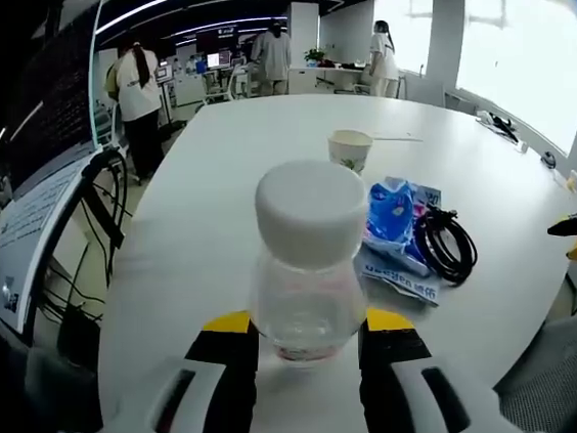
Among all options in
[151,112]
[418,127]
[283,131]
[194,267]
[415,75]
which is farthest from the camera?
[415,75]

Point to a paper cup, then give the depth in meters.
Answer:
(350, 149), 0.299 meters

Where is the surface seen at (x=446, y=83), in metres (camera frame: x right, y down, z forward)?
(2.088, -1.838, 1.915)

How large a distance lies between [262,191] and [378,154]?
1.499ft

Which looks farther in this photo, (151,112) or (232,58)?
(232,58)

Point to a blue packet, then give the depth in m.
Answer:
[389,214], 0.265 m

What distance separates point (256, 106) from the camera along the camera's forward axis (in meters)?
0.78

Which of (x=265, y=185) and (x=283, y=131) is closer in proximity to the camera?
(x=265, y=185)

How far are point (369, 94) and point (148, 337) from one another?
3285 mm

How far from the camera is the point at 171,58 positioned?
96.84 inches

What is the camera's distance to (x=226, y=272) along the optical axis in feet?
0.79

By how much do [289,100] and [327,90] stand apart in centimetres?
347.3

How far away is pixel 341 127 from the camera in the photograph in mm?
567

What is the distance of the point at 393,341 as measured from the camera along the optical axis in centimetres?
6.6

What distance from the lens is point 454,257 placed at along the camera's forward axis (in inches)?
8.98

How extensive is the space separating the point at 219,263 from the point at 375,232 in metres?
0.19

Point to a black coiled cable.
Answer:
(444, 245)

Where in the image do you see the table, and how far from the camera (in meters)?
[230, 178], 0.386 meters

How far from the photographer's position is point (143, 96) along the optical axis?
4.133ft

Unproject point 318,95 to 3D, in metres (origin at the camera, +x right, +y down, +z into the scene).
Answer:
(0.133, -0.577, 0.910)

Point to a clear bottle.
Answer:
(309, 265)

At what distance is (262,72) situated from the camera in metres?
2.09
